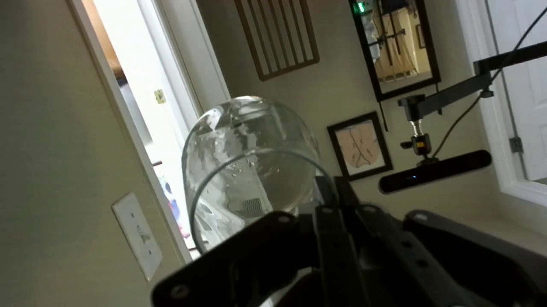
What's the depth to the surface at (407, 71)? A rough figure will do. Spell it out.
Six feet

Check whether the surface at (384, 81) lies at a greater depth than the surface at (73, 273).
Yes

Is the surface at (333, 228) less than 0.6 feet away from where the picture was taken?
Yes

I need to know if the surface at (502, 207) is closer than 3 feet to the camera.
No

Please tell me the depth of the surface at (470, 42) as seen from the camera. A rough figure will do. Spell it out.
Five feet

